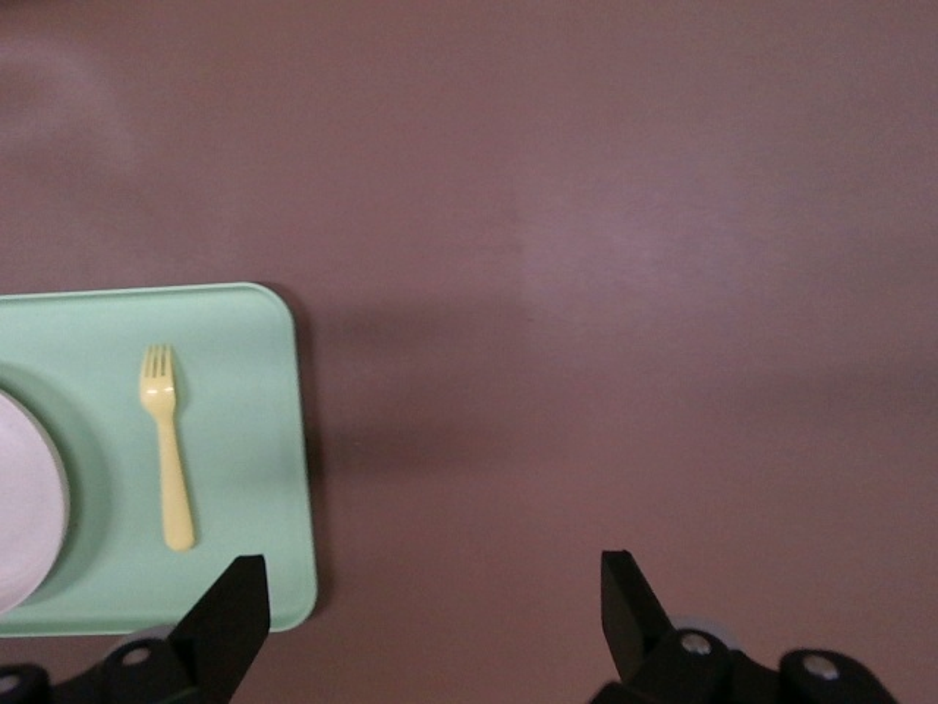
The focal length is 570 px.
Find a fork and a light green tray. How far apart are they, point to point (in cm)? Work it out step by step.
Fork: at (157, 389), depth ≈ 41.6 cm
Light green tray: at (69, 345), depth ≈ 41.9 cm
Difference in the image plane ≈ 7.6 cm
Depth difference = 41.9 - 41.6 = 0.3 cm
Straight-line distance = √(difference in the image plane² + depth difference²) = √(7.6² + 0.3²) = 7.6 cm
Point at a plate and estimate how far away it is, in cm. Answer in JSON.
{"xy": [34, 487], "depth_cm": 42.9}
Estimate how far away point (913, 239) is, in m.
0.384
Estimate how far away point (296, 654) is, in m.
0.447
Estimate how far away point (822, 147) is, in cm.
38.0
